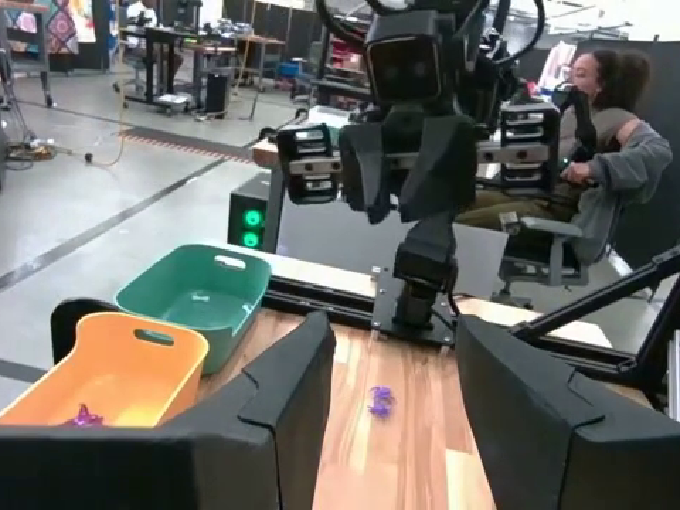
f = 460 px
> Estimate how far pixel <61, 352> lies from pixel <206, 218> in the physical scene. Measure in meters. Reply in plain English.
I get 2.56 m.
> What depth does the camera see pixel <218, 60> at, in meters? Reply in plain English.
The depth is 5.31 m.
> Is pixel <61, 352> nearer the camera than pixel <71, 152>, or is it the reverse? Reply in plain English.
Looks like pixel <61, 352>.
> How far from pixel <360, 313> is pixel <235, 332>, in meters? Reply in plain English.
I get 0.22 m.
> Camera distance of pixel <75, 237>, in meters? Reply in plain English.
Roughly 2.55 m from the viewpoint.
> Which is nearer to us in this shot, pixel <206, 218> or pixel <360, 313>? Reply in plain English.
It looks like pixel <360, 313> is nearer.
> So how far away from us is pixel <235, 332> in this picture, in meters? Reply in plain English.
Its depth is about 0.55 m.
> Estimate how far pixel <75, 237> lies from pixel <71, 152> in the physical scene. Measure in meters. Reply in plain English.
Somewhere around 1.56 m.
